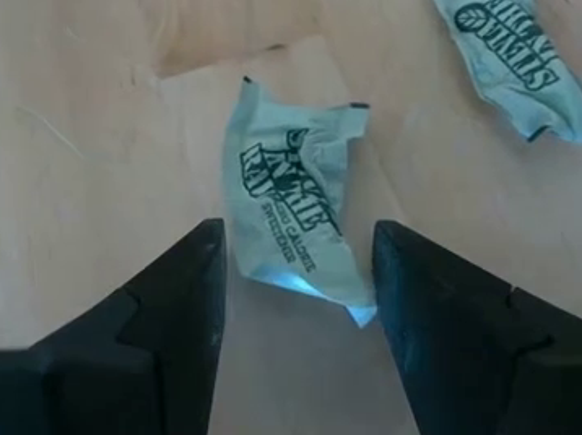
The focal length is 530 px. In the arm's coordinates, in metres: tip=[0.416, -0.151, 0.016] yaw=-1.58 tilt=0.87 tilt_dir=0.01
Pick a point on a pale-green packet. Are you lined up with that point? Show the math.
Pale-green packet: pixel (295, 192)
Where the gripper would land, going straight down: (301, 242)
Offset right in the image ≈ -0.001 m
Offset up in the image ≈ 0.009 m
Image right, in the arm's axes = (cos(yaw), sin(yaw)) = (cos(-1.58), sin(-1.58)) = (-0.009, -1.000)
Image up, in the arm's axes = (-sin(yaw), cos(yaw)) = (1.000, -0.009)
Move = offset right × image right + offset up × image up = -0.001 × (-0.009, -1.000) + 0.009 × (1.000, -0.009) = (0.009, 0.001) m
Goal = tip + move = (0.416, -0.151) + (0.009, 0.001) = (0.425, -0.150) m
Length of the move = √(0.009² + 0.001²) = 0.009 m
Lined up (within 0.02 m)? 0.009 < 0.02, so yes
